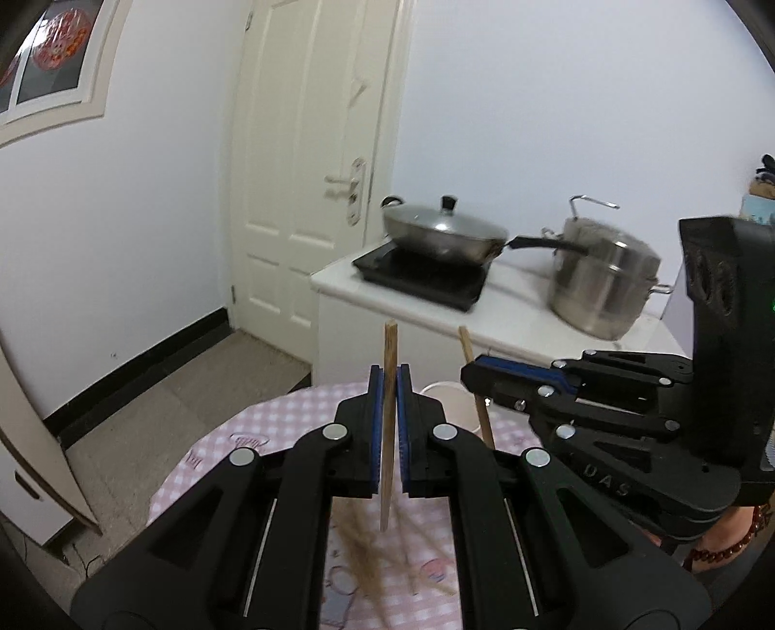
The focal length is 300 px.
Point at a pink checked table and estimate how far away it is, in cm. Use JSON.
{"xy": [271, 427], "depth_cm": 36.3}
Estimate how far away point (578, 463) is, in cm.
7.4
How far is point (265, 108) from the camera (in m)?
1.066
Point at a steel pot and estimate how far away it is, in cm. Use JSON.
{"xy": [601, 281], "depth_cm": 52.4}
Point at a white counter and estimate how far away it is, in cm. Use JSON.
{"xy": [509, 310], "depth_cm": 63.7}
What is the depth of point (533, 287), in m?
0.791
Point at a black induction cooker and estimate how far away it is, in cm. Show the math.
Position in the image: (417, 276)
Edge pixels: (357, 258), (481, 291)
Size in the image = √((481 − 357)² + (291 − 258)²) = 128 px
True size ≈ 28.1 cm
Depth = focal length × true size / size in the image = 300 × 28.1 / 128 = 65.9 cm
